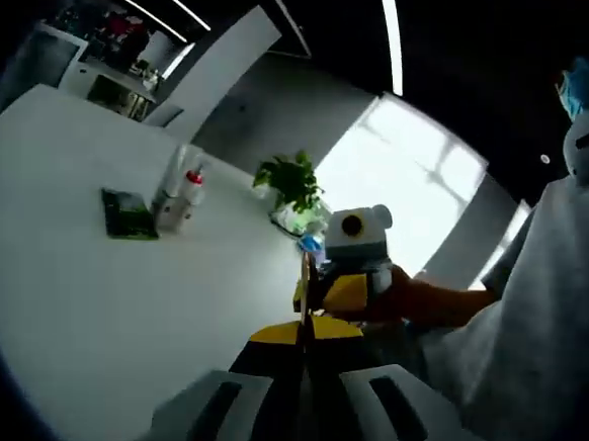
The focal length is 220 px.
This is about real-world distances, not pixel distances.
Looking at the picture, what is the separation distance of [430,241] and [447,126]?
5.050 ft

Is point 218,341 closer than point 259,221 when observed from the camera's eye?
Yes

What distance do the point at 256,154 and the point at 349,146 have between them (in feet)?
4.38

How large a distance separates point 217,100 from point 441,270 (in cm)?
370.0

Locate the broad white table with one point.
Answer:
(97, 311)

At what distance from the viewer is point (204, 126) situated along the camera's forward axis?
3.41m

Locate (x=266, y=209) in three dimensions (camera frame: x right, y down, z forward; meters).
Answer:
(-0.149, -0.057, 1.147)

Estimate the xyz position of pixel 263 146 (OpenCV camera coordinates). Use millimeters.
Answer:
(-456, -1081, 2983)

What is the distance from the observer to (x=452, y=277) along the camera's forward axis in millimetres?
1937

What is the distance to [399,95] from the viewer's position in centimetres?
236.8

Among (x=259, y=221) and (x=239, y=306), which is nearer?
(x=239, y=306)

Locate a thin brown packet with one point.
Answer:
(305, 280)

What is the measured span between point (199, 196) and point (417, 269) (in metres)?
2.41

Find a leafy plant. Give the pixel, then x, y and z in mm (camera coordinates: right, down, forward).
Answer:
(291, 179), at (-14, -221, 1146)

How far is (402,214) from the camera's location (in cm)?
226.8

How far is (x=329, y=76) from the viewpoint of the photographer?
2.74 metres

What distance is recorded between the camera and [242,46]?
216.2 cm

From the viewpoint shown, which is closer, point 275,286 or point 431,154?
point 275,286

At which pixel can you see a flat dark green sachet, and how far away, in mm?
[128,214], 337 mm

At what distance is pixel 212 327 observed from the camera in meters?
0.29

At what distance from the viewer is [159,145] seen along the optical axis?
0.77 metres
